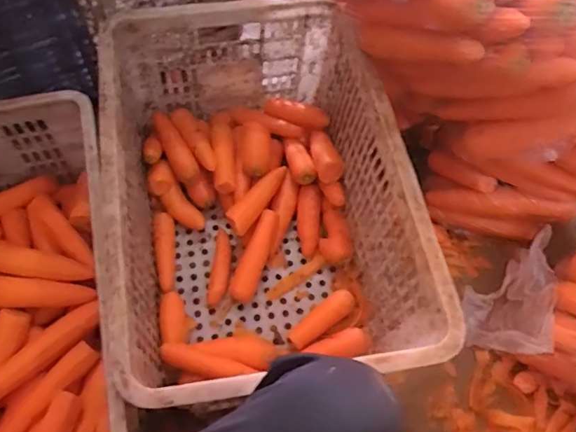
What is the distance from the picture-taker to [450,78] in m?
0.59

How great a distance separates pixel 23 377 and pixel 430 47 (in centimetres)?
62.7

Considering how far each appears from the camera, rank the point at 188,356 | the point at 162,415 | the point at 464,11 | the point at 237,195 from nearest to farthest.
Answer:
the point at 464,11, the point at 162,415, the point at 188,356, the point at 237,195

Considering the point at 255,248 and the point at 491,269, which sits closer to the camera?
the point at 255,248

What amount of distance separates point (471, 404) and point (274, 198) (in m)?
0.42

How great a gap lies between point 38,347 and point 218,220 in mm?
328

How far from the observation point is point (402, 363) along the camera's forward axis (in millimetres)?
517

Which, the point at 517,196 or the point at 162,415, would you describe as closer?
the point at 162,415

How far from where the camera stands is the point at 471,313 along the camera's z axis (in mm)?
805

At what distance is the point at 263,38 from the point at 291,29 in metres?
0.04

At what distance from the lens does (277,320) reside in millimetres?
777

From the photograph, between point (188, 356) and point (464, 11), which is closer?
point (464, 11)

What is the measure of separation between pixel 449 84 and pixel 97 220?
432mm

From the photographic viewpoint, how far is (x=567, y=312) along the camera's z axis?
0.72 metres

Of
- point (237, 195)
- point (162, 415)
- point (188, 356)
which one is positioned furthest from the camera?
point (237, 195)

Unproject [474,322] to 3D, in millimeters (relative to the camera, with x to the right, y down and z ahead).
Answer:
(283, 163, 798)

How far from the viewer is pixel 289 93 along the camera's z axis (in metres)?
0.88

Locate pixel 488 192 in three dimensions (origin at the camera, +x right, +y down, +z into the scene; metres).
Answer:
(0.295, -0.035, 0.770)

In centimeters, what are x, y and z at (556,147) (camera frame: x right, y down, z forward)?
(32.3, -8.3, 63.3)

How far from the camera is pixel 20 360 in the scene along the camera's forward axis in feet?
2.00

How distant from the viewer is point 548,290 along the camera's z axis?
2.458 ft

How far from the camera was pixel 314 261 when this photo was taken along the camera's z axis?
2.667ft

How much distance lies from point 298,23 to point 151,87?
24.8 centimetres
